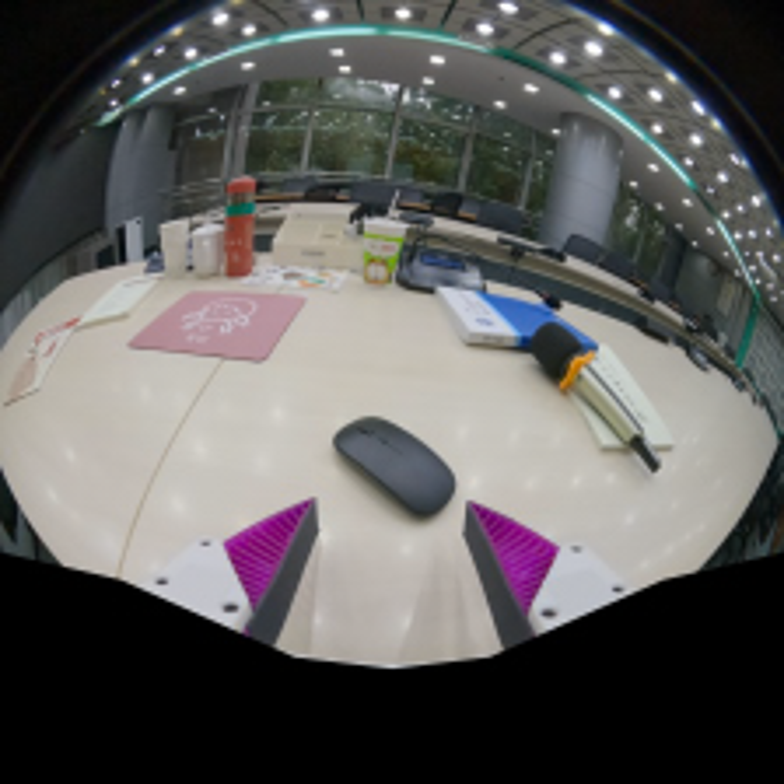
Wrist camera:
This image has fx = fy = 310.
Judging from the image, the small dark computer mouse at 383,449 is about 10 cm long.
